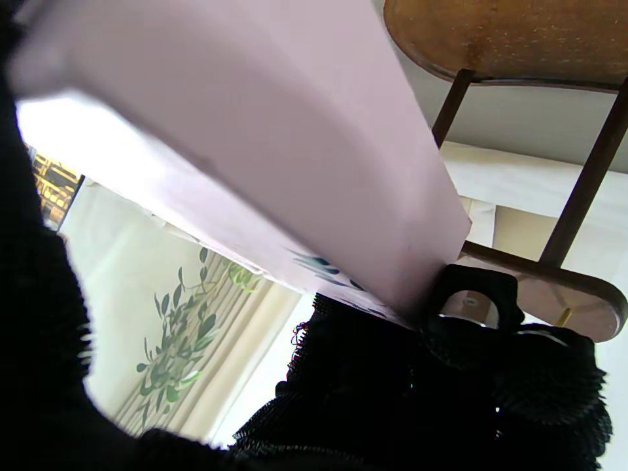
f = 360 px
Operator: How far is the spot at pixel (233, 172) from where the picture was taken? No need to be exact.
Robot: 6 cm.
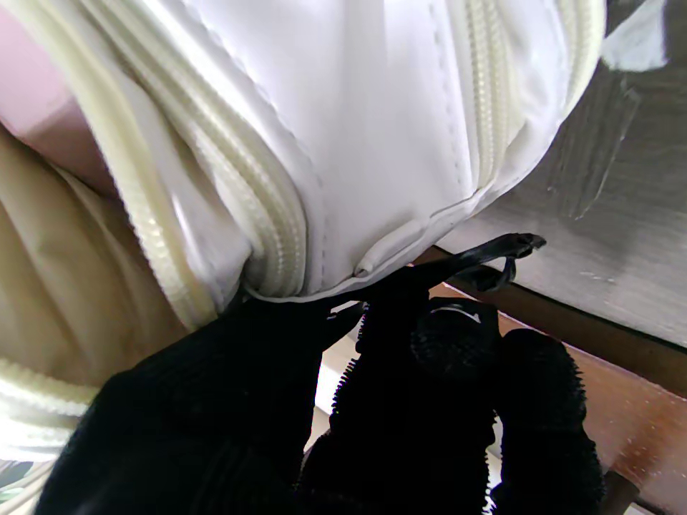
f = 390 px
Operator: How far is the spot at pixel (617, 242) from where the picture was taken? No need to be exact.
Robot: 11 cm.
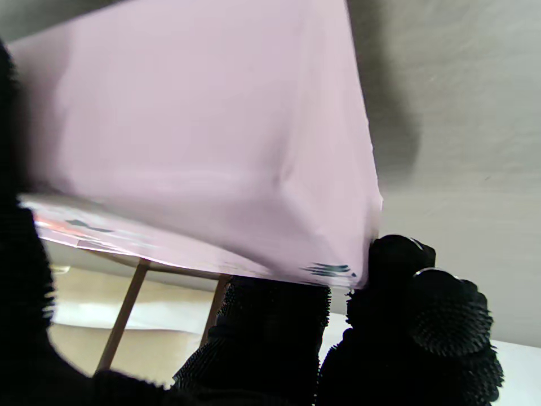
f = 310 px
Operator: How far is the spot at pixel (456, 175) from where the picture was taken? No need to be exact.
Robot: 12 cm.
